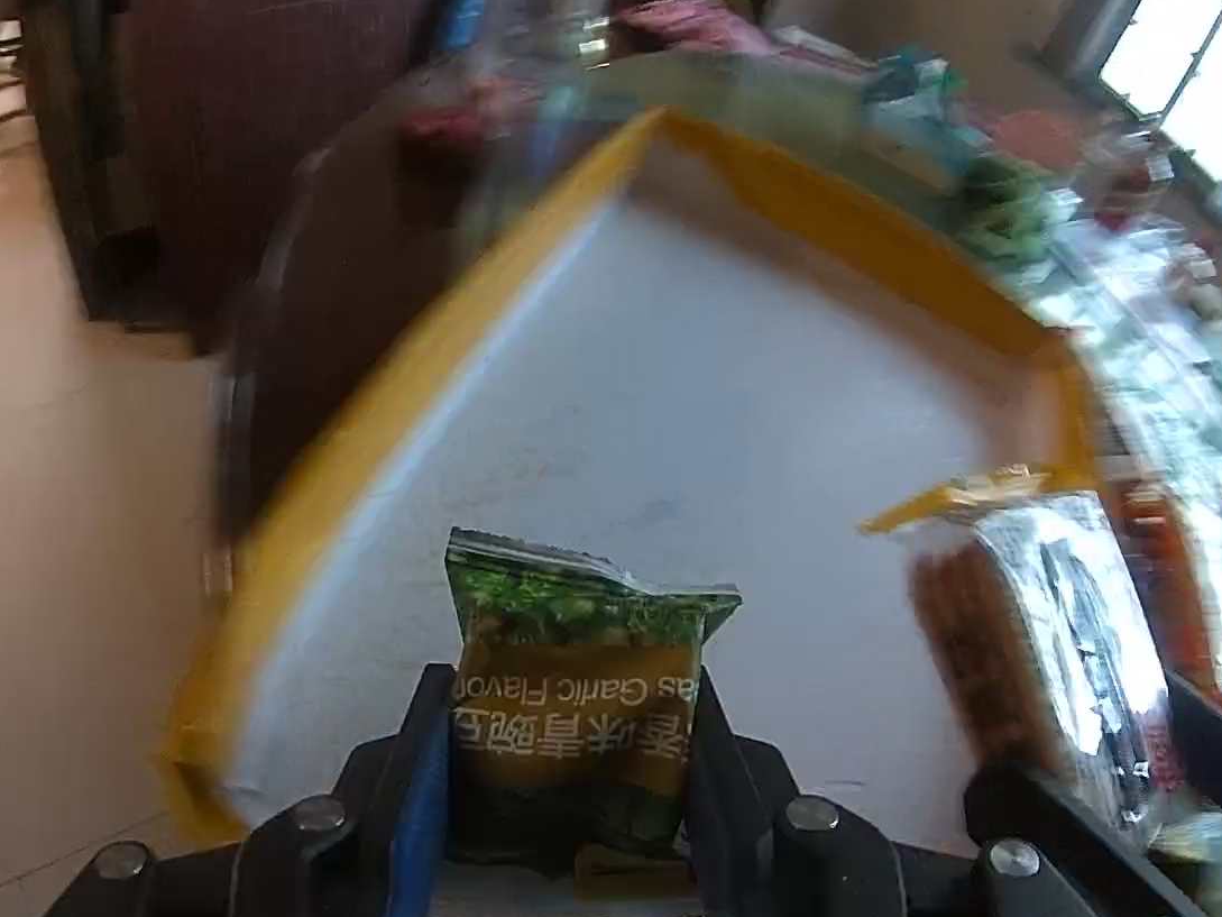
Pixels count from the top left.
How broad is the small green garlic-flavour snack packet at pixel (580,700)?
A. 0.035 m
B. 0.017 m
A. 0.035 m
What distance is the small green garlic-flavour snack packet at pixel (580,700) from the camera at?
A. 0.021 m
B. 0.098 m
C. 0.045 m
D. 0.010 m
B. 0.098 m
